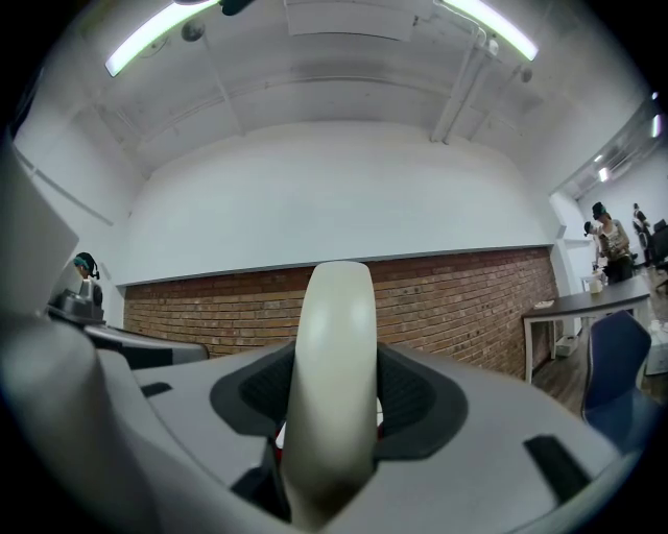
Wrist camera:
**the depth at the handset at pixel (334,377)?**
7.0cm.

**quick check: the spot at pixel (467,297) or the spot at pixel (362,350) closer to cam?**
The spot at pixel (362,350).

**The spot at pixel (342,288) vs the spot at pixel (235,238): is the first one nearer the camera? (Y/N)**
Y.

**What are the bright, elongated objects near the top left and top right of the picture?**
They are ceiling lights.

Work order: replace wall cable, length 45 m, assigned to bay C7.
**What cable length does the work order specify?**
45 m

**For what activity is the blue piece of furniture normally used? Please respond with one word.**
Sitting

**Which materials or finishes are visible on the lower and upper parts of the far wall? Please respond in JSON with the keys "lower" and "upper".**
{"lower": "brick", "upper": "plain white"}

